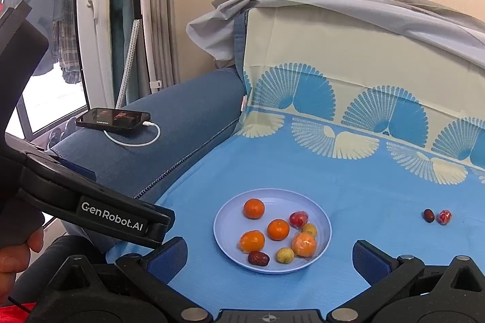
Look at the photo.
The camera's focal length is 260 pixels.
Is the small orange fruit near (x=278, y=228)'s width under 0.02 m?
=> No
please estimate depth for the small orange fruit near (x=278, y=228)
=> Roughly 0.421 m
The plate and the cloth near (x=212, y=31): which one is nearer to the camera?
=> The plate
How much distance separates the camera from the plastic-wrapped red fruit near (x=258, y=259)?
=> Roughly 0.376 m
